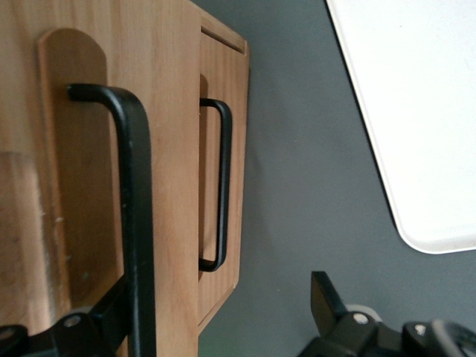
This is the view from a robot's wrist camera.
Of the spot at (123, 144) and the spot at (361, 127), the spot at (123, 144) is higher.
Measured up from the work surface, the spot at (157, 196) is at 21.6 centimeters.
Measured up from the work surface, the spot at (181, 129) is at 18.7 centimeters.
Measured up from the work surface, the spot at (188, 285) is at 18.6 centimeters.
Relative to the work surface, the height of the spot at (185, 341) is 19.4 centimeters.
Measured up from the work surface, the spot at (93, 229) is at 26.1 centimeters.
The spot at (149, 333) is 27.0 centimeters above the work surface.
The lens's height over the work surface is 36.0 centimeters.
